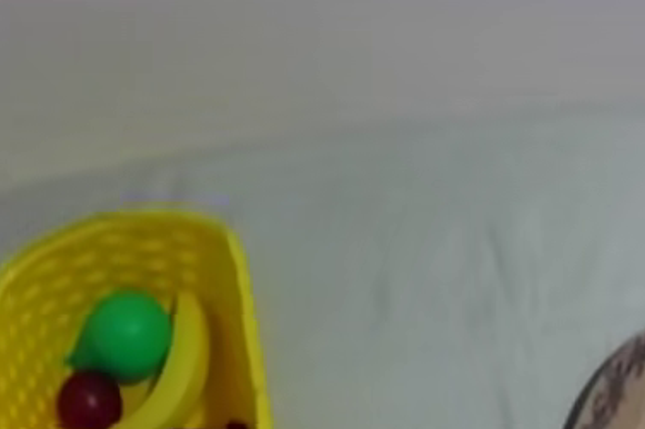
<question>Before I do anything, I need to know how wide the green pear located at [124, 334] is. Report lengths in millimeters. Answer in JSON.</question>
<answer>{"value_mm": 66}</answer>
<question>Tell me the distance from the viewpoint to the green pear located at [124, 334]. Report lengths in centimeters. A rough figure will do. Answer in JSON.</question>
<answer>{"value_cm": 48}</answer>
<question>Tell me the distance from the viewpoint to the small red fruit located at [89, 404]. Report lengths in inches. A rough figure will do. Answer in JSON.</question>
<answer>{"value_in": 19}</answer>
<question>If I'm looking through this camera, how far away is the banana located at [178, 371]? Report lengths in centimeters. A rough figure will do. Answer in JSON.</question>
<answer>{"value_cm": 48}</answer>
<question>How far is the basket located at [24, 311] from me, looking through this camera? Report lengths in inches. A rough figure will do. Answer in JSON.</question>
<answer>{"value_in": 18}</answer>
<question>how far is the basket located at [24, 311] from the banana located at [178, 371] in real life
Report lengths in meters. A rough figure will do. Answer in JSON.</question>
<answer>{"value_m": 0.12}</answer>
